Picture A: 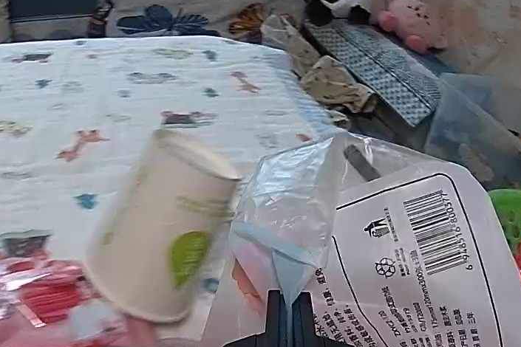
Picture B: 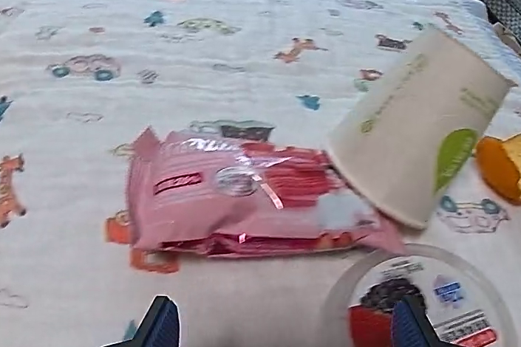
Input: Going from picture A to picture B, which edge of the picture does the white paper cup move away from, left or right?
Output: left
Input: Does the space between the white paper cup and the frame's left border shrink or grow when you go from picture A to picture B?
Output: grow
